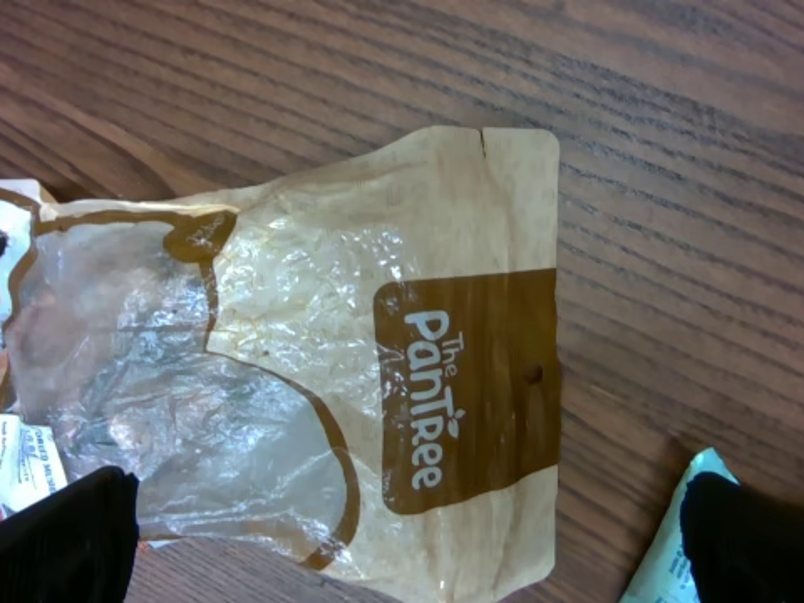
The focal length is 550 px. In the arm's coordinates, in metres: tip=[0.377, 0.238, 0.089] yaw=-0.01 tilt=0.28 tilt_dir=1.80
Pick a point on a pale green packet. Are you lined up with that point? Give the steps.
Pale green packet: at (664, 558)
Going straight down, the gripper lands at: (438, 386)
Gap right in the image ≈ 0.072 m
Gap up in the image ≈ -0.057 m
Image right, in the arm's axes = (cos(yaw), sin(yaw)) = (cos(-0.01), sin(-0.01)) = (1.000, -0.010)
Image up, in the arm's axes = (-sin(yaw), cos(yaw)) = (0.010, 1.000)
Move = gap right × image right + gap up × image up = 0.072 × (1.000, -0.010) + (-0.057) × (0.010, 1.000) = (0.071, -0.058) m
Target = tip + move = (0.377, 0.238) + (0.071, -0.058) = (0.448, 0.180) m
Distance to move = √(0.071² + (-0.058)²) = 0.092 m
Lined up (within 0.02 m)? 0.092 ≥ 0.02, so no
